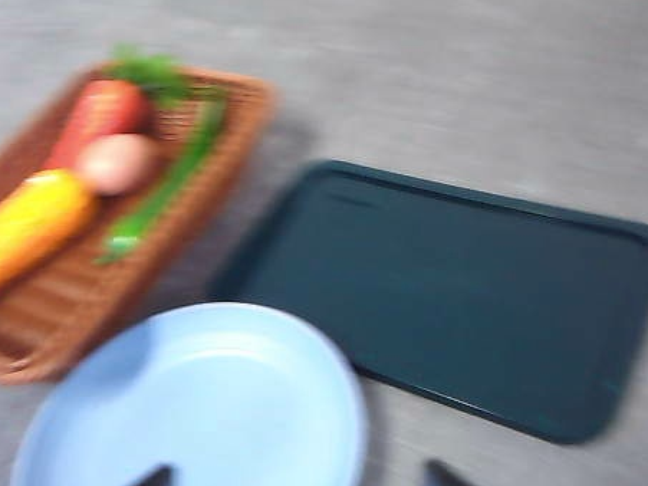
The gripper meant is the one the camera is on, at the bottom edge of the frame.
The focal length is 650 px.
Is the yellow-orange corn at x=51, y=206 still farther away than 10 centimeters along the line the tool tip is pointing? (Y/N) Y
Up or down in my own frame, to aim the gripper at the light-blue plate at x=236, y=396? Down
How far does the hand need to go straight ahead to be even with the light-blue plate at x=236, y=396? 25.1 centimeters
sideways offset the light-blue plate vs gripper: Left: 3.8 centimeters
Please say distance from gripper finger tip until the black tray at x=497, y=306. 29.6 centimeters
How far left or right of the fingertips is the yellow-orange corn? Left: 17.9 centimeters
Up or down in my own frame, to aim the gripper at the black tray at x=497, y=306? Down
